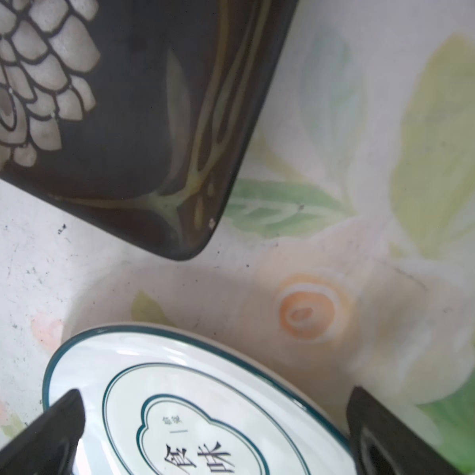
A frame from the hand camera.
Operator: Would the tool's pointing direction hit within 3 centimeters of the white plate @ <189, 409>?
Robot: no
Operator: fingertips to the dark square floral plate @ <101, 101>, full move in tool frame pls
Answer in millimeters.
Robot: left: 38 millimeters, up: 89 millimeters, forward: 43 millimeters
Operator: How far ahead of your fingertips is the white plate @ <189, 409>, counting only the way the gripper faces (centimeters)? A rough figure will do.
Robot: 3 centimeters
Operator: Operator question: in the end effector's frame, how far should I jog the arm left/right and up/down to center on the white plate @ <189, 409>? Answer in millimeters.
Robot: left: 12 millimeters, down: 42 millimeters
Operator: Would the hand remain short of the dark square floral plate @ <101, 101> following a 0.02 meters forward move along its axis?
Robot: yes
